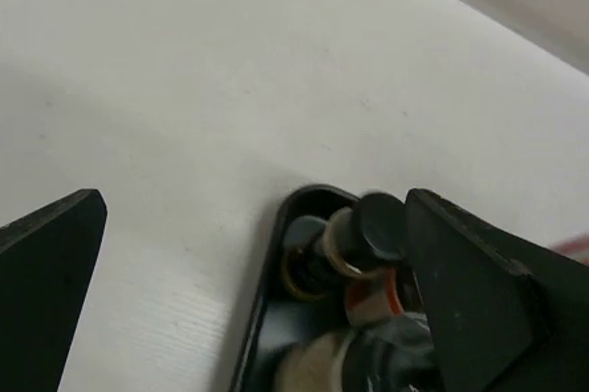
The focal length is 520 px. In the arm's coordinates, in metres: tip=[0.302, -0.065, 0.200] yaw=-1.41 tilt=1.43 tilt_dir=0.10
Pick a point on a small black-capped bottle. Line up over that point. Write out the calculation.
Small black-capped bottle: at (362, 239)
Going straight down, the gripper lands at: (127, 325)
Offset right in the image ≈ 0.094 m
Offset up in the image ≈ 0.031 m
Image right, in the arm's axes = (cos(yaw), sin(yaw)) = (cos(-1.41), sin(-1.41)) = (0.160, -0.987)
Image up, in the arm's axes = (-sin(yaw), cos(yaw)) = (0.987, 0.160)
Move = offset right * image right + offset up * image up = 0.094 * (0.160, -0.987) + 0.031 * (0.987, 0.160) = (0.046, -0.088) m
New position = tip + move = (0.302, -0.065) + (0.046, -0.088) = (0.348, -0.153) m
Distance to move = sqrt(0.046^2 + (-0.088)^2) = 0.099 m
Lined up before moving (within 0.02 m)? 0.099 >= 0.02, so no
